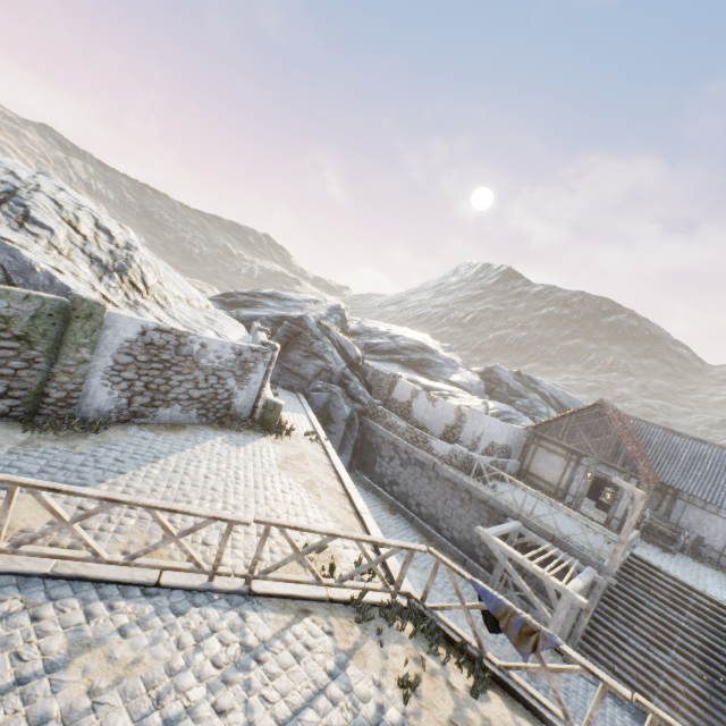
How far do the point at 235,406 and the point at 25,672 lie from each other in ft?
30.9

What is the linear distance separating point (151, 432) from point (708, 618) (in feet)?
67.3

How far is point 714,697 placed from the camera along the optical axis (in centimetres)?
1170

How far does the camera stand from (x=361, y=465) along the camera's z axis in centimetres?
2170

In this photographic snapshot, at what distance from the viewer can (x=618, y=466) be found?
59.7 feet

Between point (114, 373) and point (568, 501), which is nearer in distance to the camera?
point (114, 373)

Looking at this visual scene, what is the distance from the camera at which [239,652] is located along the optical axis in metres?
5.02

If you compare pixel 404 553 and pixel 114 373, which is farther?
pixel 404 553

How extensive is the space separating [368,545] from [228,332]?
13922 mm

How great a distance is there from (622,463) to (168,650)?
20.6 meters

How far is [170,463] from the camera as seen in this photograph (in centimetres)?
910

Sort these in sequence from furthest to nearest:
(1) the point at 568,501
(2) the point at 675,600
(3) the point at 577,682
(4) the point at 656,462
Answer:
(4) the point at 656,462, (1) the point at 568,501, (2) the point at 675,600, (3) the point at 577,682

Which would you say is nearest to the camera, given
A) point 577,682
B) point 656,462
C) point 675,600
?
point 577,682

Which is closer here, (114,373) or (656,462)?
(114,373)

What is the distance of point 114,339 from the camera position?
940cm

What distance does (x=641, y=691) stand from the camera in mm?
11961

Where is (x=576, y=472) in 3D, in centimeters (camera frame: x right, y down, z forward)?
(1107, 567, 1880)

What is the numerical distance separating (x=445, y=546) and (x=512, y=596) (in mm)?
3277

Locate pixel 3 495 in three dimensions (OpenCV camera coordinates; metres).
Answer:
(-6.10, 2.25, 6.17)

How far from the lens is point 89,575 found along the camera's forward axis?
525 cm

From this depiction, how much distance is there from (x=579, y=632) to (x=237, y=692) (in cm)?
1386

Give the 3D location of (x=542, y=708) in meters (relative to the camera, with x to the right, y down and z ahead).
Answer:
(2.88, 5.53, 5.81)

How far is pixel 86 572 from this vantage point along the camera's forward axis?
5285 mm
